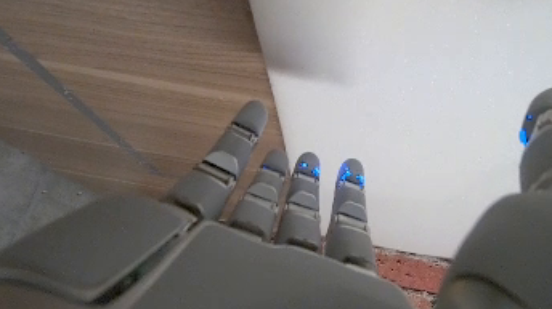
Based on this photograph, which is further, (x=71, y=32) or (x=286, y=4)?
(x=71, y=32)

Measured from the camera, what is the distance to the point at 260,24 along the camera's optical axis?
0.213 metres

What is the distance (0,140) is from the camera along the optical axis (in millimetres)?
603

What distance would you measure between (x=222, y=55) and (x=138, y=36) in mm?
59

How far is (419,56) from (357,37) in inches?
1.55

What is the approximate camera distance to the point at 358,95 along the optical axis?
9.82 inches

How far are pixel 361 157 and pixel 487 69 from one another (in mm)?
150

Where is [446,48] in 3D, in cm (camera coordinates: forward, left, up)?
(19.2, -9.8, 5.6)

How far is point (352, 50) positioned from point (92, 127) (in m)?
0.359

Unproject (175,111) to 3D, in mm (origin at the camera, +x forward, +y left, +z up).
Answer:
(369, 93, 38)

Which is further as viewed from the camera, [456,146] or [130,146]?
[130,146]

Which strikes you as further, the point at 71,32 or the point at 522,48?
the point at 71,32

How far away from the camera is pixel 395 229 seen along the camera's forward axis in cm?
52.2

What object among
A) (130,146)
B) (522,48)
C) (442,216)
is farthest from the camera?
(130,146)

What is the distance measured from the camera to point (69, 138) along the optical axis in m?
0.520

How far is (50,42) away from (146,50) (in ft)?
0.266

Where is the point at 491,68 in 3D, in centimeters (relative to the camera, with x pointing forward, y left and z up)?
(19.5, -12.9, 4.8)

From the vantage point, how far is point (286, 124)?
0.311 m

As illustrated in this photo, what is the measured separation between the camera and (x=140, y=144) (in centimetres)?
47.6

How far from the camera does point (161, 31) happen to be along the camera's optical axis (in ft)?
0.860

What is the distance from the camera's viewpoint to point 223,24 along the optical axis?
239 mm

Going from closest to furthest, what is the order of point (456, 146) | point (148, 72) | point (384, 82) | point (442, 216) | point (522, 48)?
point (522, 48), point (384, 82), point (456, 146), point (148, 72), point (442, 216)

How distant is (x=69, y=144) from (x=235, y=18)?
0.403 metres
